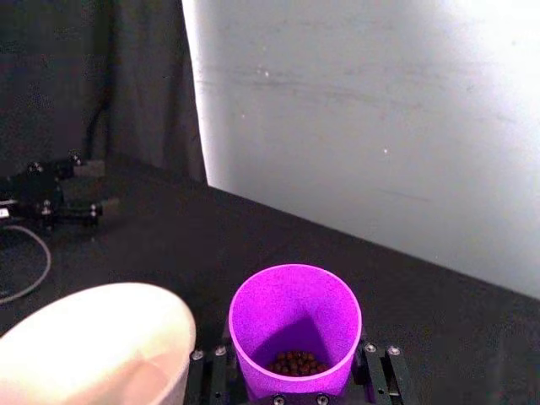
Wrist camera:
**Question:** How far is the bowl located at (94, 342) from where the picture was taken?
**Answer:** 27.1 cm

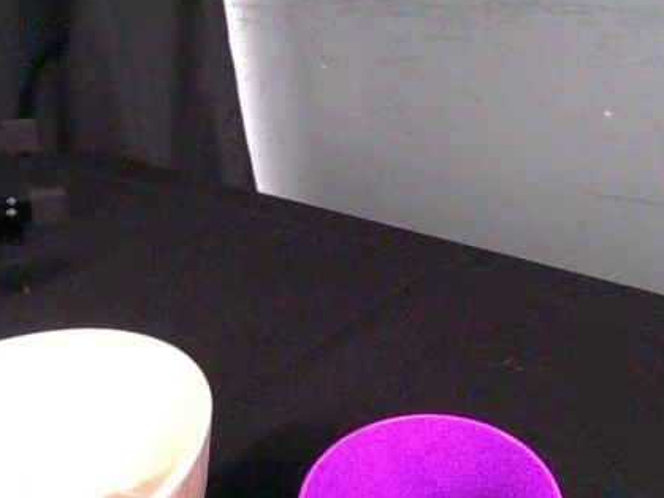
**Question:** How far is the bowl located at (40, 455) from where the picture was taken?
**Answer:** 25.4 cm

